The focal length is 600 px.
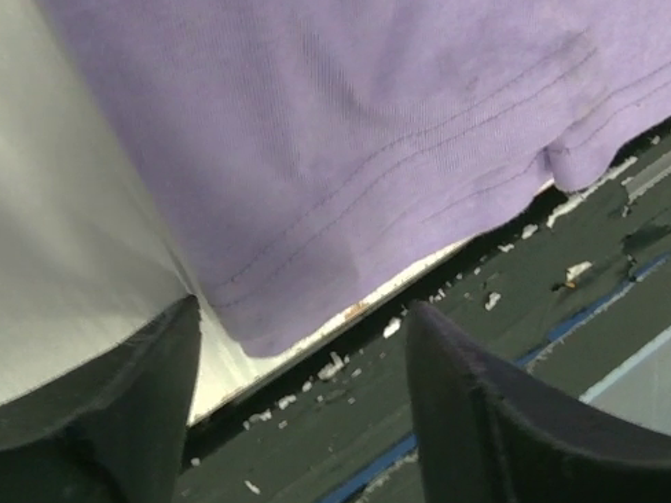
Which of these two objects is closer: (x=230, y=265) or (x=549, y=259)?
(x=230, y=265)

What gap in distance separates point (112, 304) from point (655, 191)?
0.670ft

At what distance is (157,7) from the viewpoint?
11.1cm

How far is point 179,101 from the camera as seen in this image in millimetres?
122

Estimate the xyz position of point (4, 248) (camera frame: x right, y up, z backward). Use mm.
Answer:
(-69, 1, -119)

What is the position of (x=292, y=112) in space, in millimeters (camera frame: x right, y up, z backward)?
(-10, 32, -136)

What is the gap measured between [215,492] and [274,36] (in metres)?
0.144

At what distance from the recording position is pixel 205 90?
12.3cm

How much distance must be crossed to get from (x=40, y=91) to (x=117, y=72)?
0.015 meters

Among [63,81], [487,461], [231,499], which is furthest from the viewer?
[231,499]

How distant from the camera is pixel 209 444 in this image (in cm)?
18.2

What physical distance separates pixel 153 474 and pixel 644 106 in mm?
181

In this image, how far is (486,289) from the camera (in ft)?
0.686

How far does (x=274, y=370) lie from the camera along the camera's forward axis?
180 millimetres

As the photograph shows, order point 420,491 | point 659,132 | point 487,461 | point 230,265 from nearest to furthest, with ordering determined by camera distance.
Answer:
point 487,461
point 230,265
point 659,132
point 420,491

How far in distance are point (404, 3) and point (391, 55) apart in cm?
1.2

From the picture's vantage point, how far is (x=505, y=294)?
0.217 meters

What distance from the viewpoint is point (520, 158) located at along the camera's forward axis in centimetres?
17.6

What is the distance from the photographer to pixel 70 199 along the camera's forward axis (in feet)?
0.398

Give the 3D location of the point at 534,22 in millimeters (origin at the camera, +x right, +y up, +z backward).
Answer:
(52, 60, -156)

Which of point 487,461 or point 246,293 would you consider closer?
point 487,461

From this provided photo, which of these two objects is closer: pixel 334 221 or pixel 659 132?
pixel 334 221

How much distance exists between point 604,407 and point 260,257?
236 millimetres
